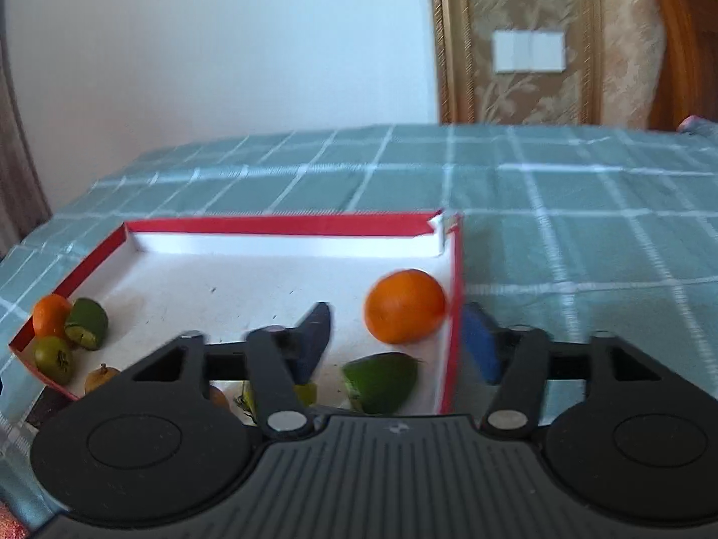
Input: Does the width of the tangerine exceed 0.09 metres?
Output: No
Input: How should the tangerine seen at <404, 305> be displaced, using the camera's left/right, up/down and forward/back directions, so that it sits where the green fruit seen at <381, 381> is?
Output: 0.011 metres to the left; 0.031 metres down; 0.025 metres back
